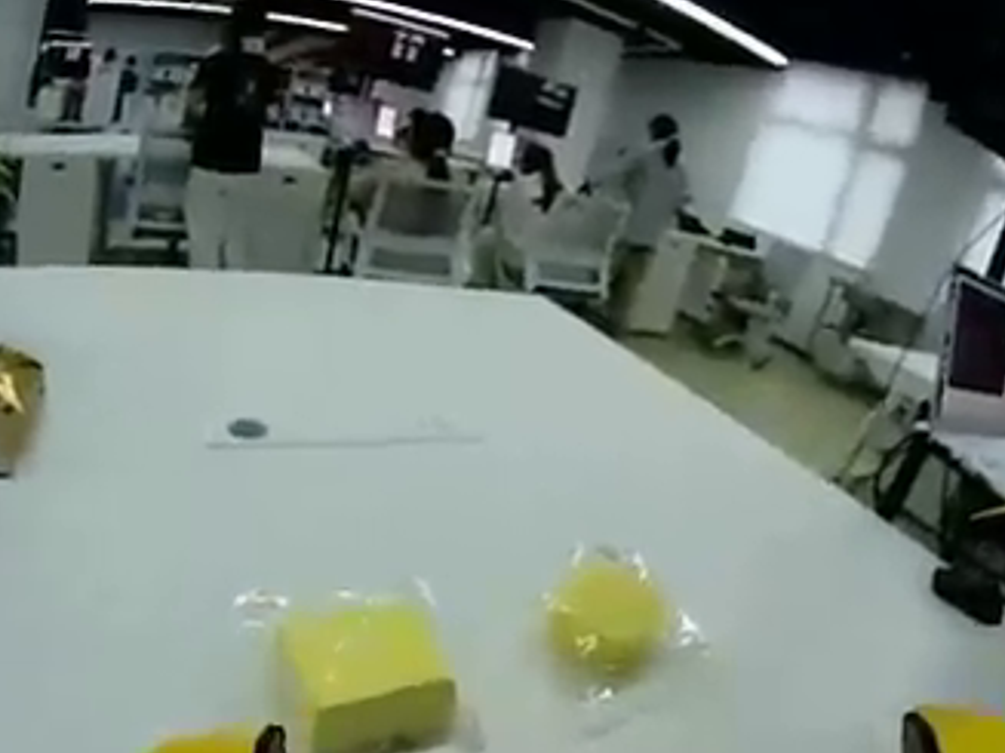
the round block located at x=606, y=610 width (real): 0.081 m
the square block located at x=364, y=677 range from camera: 0.305 m
